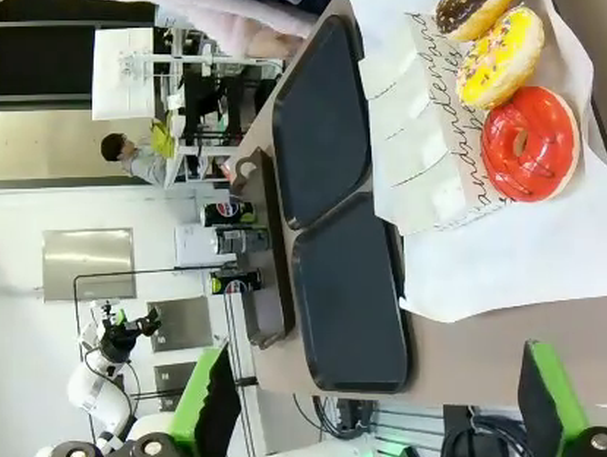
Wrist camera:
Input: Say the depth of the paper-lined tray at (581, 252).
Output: approx. 0.34m
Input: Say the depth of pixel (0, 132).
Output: approx. 3.57m
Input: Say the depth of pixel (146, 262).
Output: approx. 3.64m
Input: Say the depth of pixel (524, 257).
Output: approx. 0.40m
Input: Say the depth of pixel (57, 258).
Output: approx. 3.47m
